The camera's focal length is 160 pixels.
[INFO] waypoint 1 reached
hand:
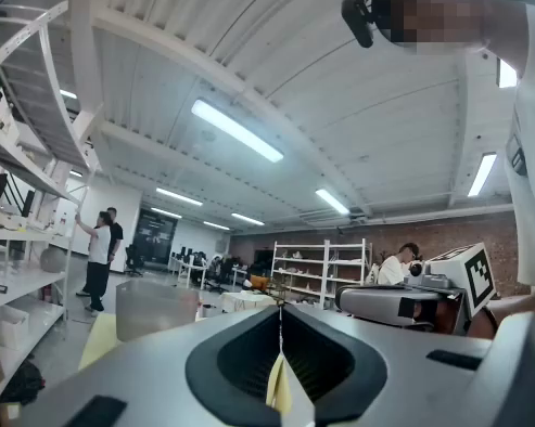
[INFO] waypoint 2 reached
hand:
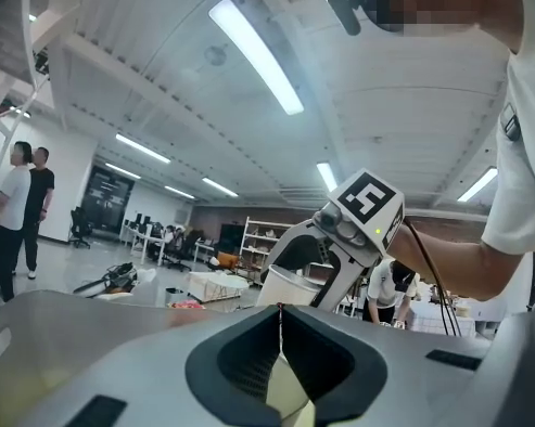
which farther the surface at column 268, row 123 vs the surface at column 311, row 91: The surface at column 268, row 123
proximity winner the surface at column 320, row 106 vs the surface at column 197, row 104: The surface at column 320, row 106
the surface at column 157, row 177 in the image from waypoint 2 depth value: 5.1 m
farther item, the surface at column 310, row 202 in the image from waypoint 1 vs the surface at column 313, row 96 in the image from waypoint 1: The surface at column 310, row 202 in the image from waypoint 1
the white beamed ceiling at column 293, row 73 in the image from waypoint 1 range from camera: 1.4 m
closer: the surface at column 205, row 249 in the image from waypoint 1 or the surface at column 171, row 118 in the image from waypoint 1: The surface at column 171, row 118 in the image from waypoint 1
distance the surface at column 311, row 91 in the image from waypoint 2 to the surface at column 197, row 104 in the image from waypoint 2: 1.7 m
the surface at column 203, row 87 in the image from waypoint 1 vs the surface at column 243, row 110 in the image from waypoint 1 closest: The surface at column 203, row 87 in the image from waypoint 1
